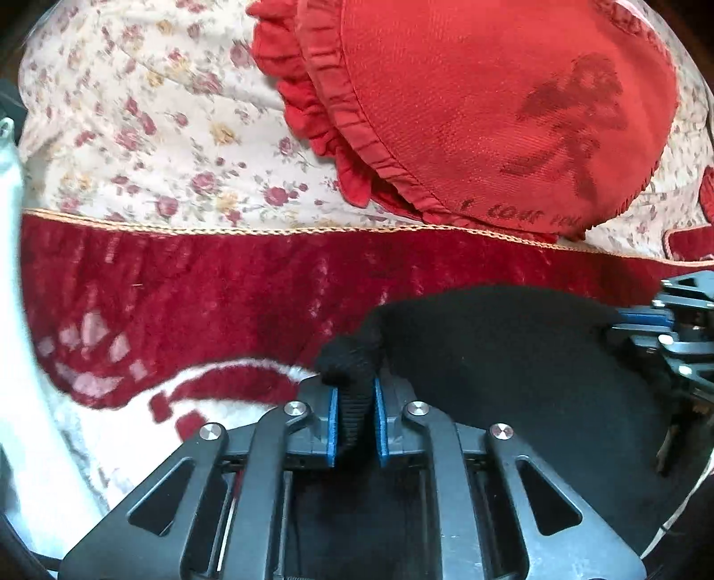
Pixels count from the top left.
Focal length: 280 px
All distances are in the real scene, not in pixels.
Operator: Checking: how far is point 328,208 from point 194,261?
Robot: 5.0 inches
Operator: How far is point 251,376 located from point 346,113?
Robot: 6.3 inches
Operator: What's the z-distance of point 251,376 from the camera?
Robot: 5.1 inches
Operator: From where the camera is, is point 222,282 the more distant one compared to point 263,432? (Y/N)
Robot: Y
